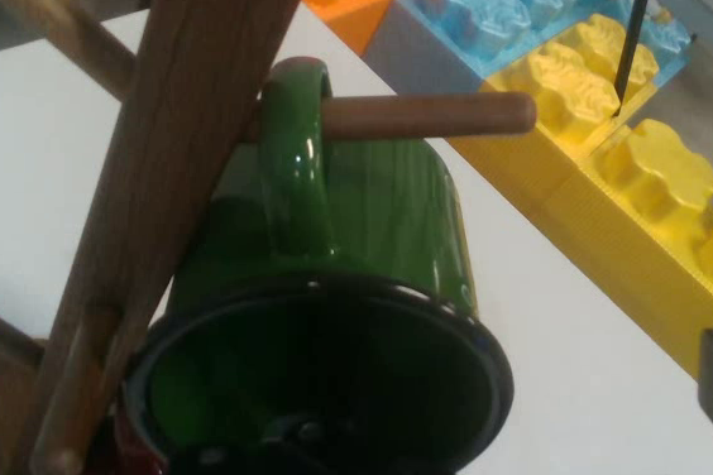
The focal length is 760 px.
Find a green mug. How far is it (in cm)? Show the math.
Location: (353, 230)
Endpoints: (194, 237), (512, 387)
Apparent size = √((512 − 194)² + (387 − 237)²) = 352 px
Actual size ≈ 8.2 cm
Depth = focal length × actual size ÷ apparent size = 760 × 8.2 ÷ 352 = 17.7 cm
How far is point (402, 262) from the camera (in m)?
0.167
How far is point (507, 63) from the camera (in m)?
0.937
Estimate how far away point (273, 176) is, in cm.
15.1
